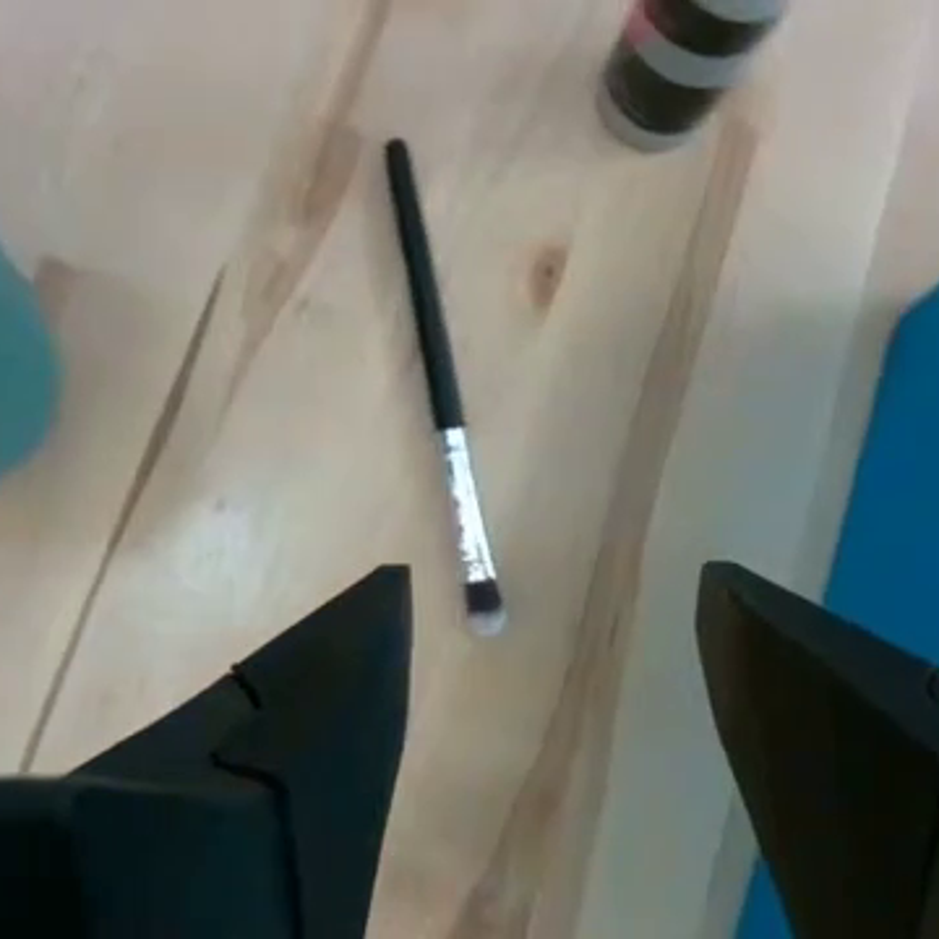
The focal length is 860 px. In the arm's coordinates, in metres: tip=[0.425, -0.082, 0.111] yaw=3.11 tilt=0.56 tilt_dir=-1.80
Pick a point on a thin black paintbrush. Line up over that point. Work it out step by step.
Thin black paintbrush: pixel (483, 598)
Going straight down, the gripper lands at: (479, 620)
Gap right in the picture ≈ 0.002 m
Gap up in the picture ≈ 0.006 m
Picture right, in the arm's axes = (cos(yaw), sin(yaw)) = (cos(3.11), sin(3.11)) = (-1.000, 0.032)
Picture up, in the arm's axes = (-sin(yaw), cos(yaw)) = (-0.032, -1.000)
Move = gap right * picture right + gap up * picture up = 0.002 * (-1.000, 0.032) + 0.006 * (-0.032, -1.000) = (-0.002, -0.006) m
Target = tip + move = (0.425, -0.082) + (-0.002, -0.006) = (0.423, -0.088) m
Distance to move = sqrt((-0.002)^2 + (-0.006)^2) = 0.006 m
Lined up before moving (within 0.02 m)? 0.006 < 0.02, so yes
